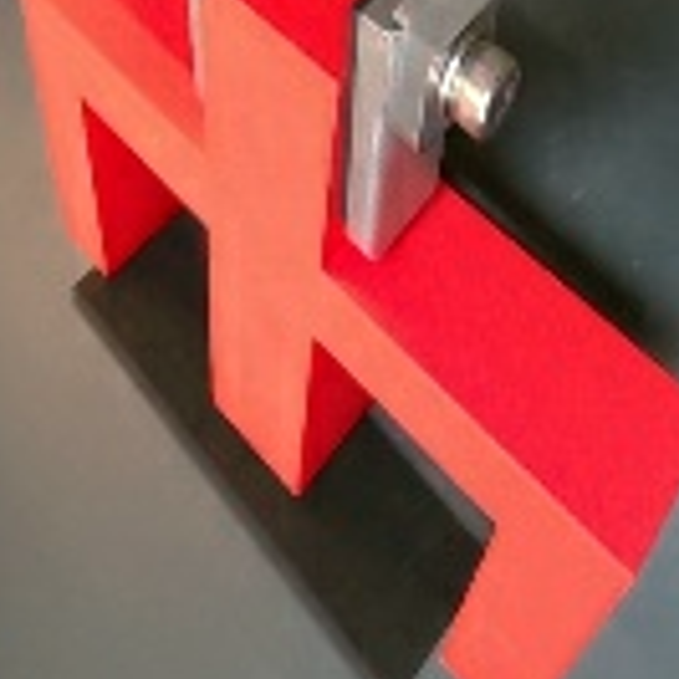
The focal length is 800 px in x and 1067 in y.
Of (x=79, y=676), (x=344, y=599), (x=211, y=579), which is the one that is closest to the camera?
(x=344, y=599)

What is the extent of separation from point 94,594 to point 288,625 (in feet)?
0.249

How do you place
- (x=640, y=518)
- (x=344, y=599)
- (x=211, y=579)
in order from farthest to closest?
(x=211, y=579) > (x=344, y=599) > (x=640, y=518)

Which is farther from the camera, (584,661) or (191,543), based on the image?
(191,543)

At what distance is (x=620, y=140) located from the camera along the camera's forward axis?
0.197 meters

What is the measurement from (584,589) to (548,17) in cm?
11.3

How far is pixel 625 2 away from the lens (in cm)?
19.5

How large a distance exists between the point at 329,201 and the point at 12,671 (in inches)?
8.88

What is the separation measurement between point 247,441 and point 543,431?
0.307ft

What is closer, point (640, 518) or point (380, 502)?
point (640, 518)

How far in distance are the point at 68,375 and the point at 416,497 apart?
13.1 centimetres

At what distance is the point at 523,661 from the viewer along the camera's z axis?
0.162m

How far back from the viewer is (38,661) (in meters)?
0.286

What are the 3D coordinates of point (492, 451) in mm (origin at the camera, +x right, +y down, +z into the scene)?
(25, 14, 136)

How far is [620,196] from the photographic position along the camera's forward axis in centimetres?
19.8

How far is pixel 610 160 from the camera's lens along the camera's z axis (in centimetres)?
19.9

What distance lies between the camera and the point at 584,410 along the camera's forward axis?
13.8cm

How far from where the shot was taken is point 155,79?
164mm

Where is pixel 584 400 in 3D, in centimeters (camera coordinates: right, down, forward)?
(4.1, 0.8, 13.9)

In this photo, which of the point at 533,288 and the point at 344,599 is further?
the point at 344,599

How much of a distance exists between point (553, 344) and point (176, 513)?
151 millimetres

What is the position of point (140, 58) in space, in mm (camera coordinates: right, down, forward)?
(-43, -45, 166)

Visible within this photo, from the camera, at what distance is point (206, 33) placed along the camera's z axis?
0.455ft
